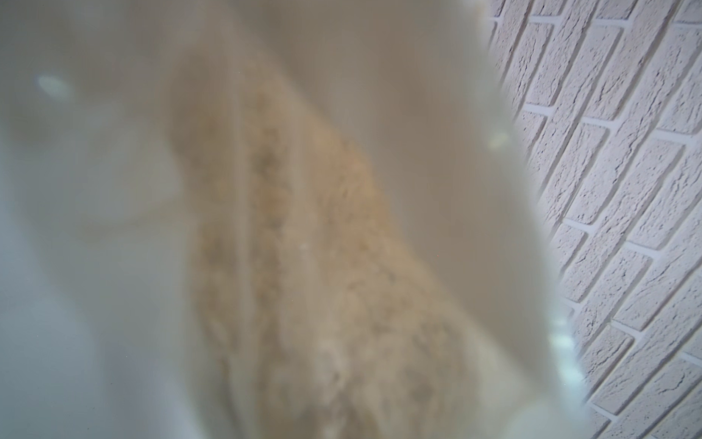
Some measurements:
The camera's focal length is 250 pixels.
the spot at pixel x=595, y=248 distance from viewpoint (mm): 511
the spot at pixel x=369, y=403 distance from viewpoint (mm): 68
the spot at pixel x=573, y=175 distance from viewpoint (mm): 500
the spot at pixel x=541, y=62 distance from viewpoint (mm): 476
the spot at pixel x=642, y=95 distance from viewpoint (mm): 441
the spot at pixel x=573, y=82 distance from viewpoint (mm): 468
